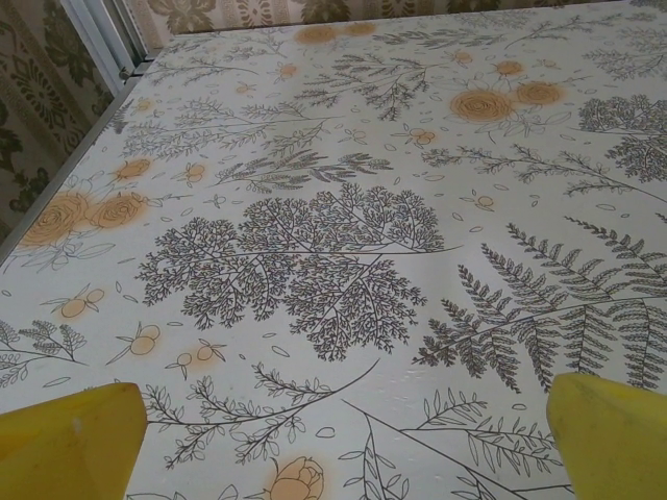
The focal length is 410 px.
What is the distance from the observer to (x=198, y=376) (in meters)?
0.169

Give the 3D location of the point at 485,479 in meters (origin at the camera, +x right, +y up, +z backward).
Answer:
(0.050, -0.077, -0.135)

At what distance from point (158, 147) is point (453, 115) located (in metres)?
0.203

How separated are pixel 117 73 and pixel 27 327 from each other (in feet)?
1.073

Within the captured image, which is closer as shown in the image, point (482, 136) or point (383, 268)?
point (383, 268)

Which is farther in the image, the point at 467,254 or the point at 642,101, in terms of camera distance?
the point at 642,101

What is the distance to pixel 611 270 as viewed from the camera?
18.1 centimetres

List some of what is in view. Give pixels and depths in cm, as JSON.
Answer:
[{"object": "flowered tablecloth", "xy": [314, 136], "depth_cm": 26.9}]

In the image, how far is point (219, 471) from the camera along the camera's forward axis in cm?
14.5

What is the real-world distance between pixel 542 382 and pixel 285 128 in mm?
217

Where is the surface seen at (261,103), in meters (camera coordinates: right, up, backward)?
(-0.057, 0.110, -0.304)

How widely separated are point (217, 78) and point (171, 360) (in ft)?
0.828

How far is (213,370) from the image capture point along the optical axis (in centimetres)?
17.1

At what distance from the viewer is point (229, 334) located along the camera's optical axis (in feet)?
0.592

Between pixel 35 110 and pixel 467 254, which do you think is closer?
pixel 467 254

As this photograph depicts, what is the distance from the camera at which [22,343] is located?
0.620 ft

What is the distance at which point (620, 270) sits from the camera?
18.1cm

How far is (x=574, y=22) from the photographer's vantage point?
33.6 centimetres
